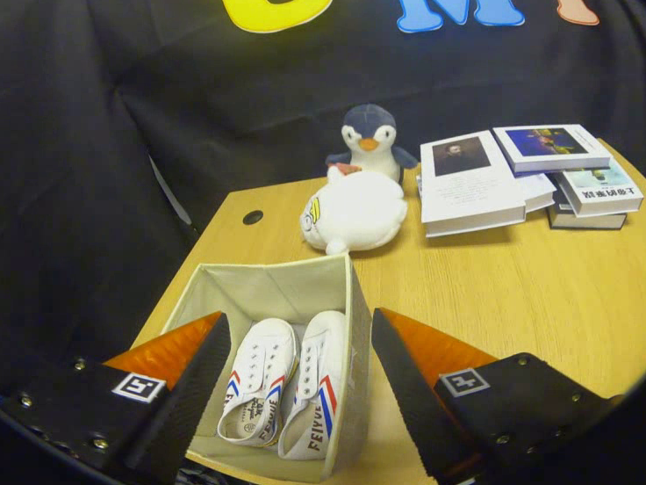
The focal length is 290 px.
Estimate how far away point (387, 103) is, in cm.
69.6
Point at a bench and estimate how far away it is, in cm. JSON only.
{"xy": [520, 300], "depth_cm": 29.2}
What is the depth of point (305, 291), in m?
0.327
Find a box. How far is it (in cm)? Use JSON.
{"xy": [265, 290], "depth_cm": 33.8}
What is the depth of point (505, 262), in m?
0.355
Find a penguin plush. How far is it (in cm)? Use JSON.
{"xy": [369, 138], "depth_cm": 50.4}
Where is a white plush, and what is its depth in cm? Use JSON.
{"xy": [355, 213], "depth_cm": 45.8}
